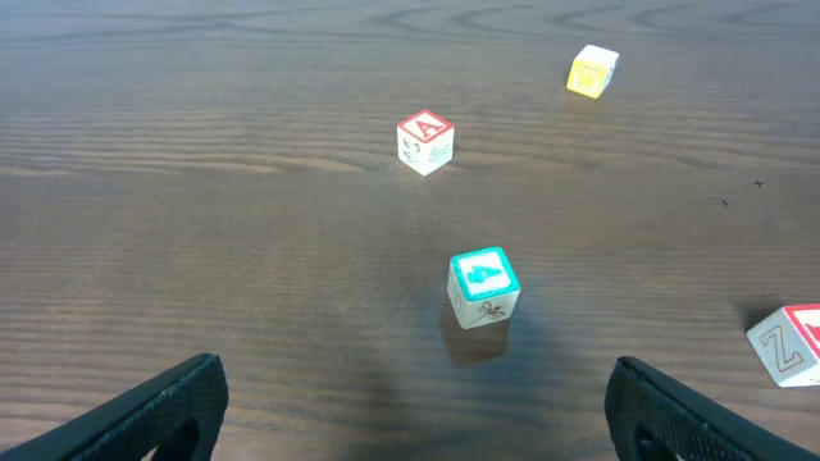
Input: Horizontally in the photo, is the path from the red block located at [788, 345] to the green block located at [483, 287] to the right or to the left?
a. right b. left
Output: b
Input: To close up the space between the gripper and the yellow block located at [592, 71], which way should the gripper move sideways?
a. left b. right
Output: b
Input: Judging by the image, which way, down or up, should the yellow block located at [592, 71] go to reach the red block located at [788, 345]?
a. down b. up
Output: a
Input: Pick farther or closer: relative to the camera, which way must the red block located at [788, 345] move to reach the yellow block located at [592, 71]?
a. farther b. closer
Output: a
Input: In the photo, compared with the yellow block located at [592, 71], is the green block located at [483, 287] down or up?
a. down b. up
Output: a
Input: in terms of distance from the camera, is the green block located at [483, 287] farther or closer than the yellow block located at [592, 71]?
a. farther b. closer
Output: b
